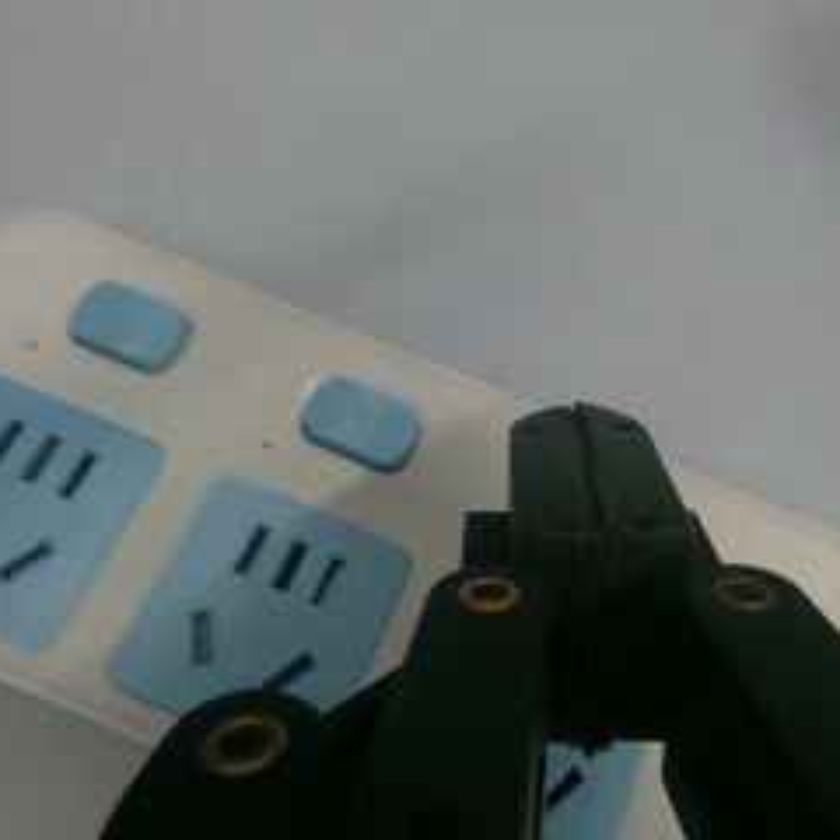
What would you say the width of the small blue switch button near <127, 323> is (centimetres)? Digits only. 1.2
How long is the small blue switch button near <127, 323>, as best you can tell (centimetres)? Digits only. 1.8
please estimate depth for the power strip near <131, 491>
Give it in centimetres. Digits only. 11.5
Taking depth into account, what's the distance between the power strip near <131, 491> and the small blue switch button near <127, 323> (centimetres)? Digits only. 2.9
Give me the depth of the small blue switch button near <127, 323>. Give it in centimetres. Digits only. 12.4
